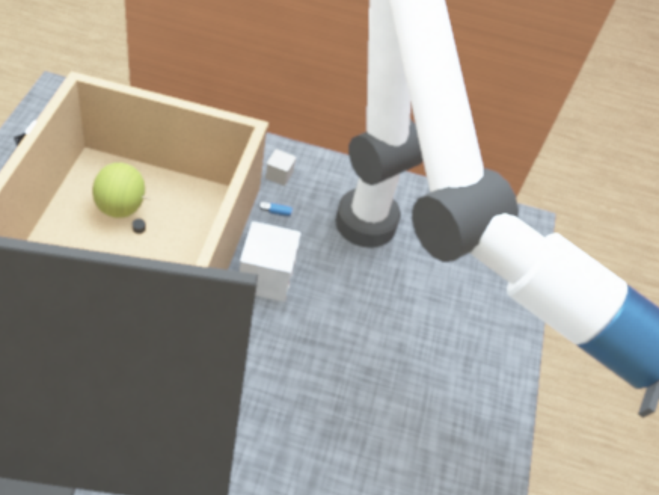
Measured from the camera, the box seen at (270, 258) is 92 centimeters away.
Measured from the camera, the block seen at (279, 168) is 106 centimeters away.
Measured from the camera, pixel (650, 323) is 67 centimeters away.
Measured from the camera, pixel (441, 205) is 67 centimeters away.
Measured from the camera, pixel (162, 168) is 106 centimeters away.
